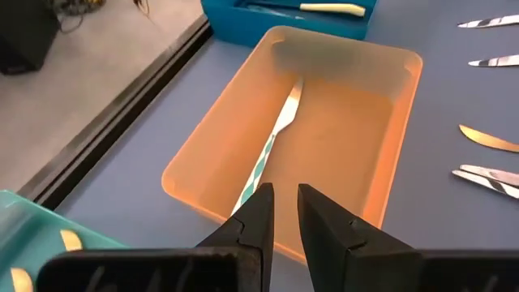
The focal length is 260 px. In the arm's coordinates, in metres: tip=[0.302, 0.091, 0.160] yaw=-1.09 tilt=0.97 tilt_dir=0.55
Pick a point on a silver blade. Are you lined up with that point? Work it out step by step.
Silver blade: at (496, 186)
Where the gripper would land, going straight down: (289, 271)
Gap right in the image ~ 0.213 m
Gap up in the image ~ 0.075 m
Image right, in the arm's axes = (cos(yaw), sin(yaw)) = (cos(-1.09), sin(-1.09)) = (0.462, -0.887)
Image up, in the arm's axes = (-sin(yaw), cos(yaw)) = (0.887, 0.462)
Move = gap right * image right + gap up * image up = 0.213 * (0.462, -0.887) + 0.075 * (0.887, 0.462) = (0.165, -0.154) m
New position = tip + move = (0.302, 0.091) + (0.165, -0.154) = (0.467, -0.063) m
Length of the move = sqrt(0.165**2 + (-0.154)**2) = 0.226 m
Lined up (within 0.02 m)? 0.226 >= 0.02, so no
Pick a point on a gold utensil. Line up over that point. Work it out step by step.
Gold utensil: at (482, 138)
Where the gripper would land, going straight down: (289, 271)
Gap right in the image ~ 0.225 m
Gap up in the image ~ 0.134 m
Image right, in the arm's axes = (cos(yaw), sin(yaw)) = (cos(-1.09), sin(-1.09)) = (0.462, -0.887)
Image up, in the arm's axes = (-sin(yaw), cos(yaw)) = (0.887, 0.462)
Move = gap right * image right + gap up * image up = 0.225 * (0.462, -0.887) + 0.134 * (0.887, 0.462) = (0.223, -0.138) m
New position = tip + move = (0.302, 0.091) + (0.223, -0.138) = (0.525, -0.047) m
Length of the move = sqrt(0.223**2 + (-0.138)**2) = 0.262 m
Lined up already (within 0.02 m)? 0.262 >= 0.02, so no
